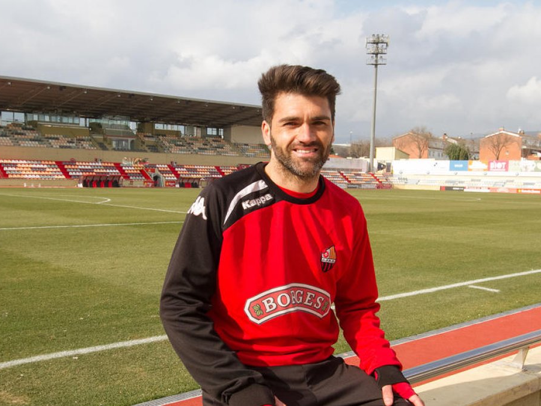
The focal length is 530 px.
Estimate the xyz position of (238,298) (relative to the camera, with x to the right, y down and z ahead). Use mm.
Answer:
(-124, 373, 2047)

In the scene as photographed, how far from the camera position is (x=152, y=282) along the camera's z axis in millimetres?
7252

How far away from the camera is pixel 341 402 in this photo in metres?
2.10

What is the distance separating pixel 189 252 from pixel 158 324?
365 centimetres

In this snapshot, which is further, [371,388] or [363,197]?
[363,197]

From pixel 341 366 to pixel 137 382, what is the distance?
2106 millimetres

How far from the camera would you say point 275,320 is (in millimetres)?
2052

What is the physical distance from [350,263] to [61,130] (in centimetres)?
5984

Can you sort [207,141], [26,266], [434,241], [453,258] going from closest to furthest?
[26,266], [453,258], [434,241], [207,141]

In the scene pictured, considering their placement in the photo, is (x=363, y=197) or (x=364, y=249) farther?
(x=363, y=197)

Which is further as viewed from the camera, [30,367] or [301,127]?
[30,367]

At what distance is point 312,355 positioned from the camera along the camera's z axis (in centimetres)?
216

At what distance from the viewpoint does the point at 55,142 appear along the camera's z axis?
176 feet

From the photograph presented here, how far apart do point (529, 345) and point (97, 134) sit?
200 feet

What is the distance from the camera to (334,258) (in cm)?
223

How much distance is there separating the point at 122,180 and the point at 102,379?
46.8 metres

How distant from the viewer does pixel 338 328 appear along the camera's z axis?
95.6 inches

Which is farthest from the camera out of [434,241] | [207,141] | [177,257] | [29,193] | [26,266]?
[207,141]

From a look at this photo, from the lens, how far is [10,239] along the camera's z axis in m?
11.0

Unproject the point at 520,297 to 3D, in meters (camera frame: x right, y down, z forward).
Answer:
(3.33, 1.26, 7.16)

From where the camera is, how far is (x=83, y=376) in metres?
3.84

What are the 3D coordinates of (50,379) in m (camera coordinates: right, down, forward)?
(-1.61, 1.29, 3.77)

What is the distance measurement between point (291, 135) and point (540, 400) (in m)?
2.33
